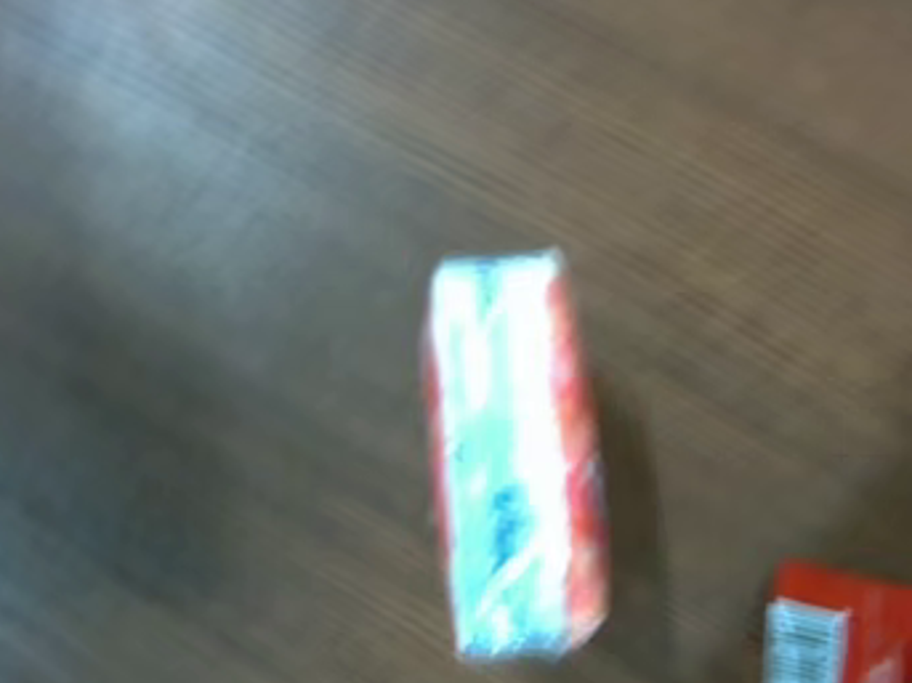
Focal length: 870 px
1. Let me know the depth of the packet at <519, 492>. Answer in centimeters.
It's about 15.4 cm away.
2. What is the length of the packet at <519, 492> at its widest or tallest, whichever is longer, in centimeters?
7.3 cm, roughly.
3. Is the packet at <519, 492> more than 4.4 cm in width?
No.
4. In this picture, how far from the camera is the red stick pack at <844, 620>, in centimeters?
Estimated at 19.7 cm.
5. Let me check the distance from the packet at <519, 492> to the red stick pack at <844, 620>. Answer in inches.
About 3.7 in apart.
